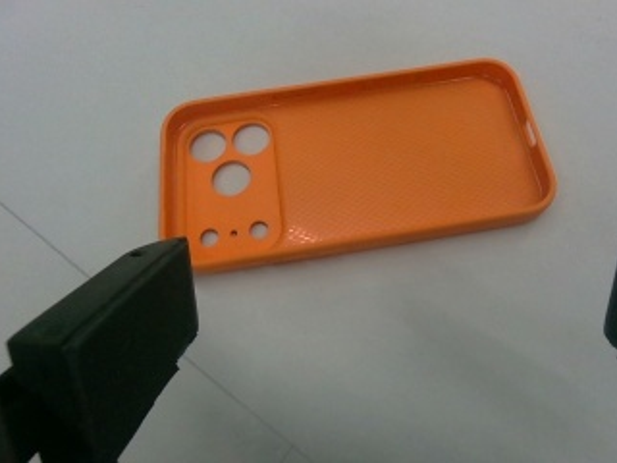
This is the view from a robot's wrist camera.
> What size is the orange phone case along its longest edge (centimetres)?
15.8 centimetres
